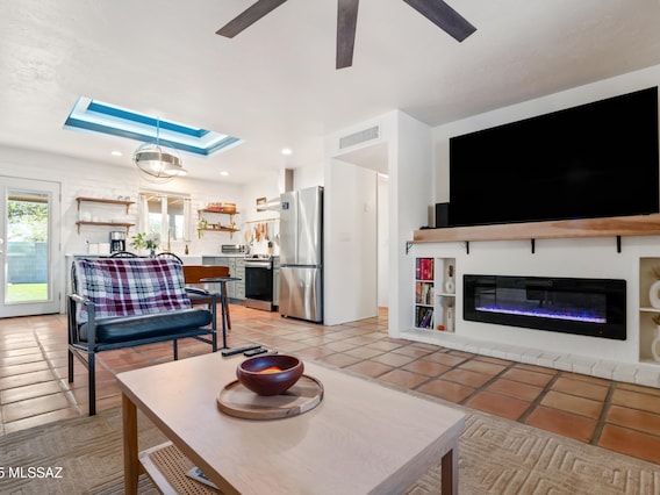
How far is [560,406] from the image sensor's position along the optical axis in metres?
2.02

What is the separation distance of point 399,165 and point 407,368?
212 cm

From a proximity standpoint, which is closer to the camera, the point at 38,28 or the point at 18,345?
the point at 38,28

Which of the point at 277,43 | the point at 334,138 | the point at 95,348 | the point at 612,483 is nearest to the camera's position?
the point at 612,483

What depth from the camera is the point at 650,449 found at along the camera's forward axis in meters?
1.56

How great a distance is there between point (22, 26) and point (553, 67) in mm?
4007

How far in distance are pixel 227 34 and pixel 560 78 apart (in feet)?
9.34

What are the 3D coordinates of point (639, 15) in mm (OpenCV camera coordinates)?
(2030, -1518, 2213)

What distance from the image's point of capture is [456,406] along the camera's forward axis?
201 centimetres

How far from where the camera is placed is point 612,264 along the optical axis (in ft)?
8.85

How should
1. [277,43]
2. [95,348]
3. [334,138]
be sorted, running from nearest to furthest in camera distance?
[95,348] < [277,43] < [334,138]

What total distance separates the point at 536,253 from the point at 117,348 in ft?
11.1

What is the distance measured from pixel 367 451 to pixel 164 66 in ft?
10.5

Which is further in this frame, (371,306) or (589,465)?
(371,306)

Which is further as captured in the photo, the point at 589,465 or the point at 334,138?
the point at 334,138

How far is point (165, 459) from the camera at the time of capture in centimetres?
130

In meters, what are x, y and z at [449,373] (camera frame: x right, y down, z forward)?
(0.91, 0.96, 2.59)

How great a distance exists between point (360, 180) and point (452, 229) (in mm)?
1736

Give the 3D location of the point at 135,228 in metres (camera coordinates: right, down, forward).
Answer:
(-3.53, -0.35, 6.27)

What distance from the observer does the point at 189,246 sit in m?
6.87

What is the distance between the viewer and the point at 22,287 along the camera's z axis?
524 cm

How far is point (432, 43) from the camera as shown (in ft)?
8.28

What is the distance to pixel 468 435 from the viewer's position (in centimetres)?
169
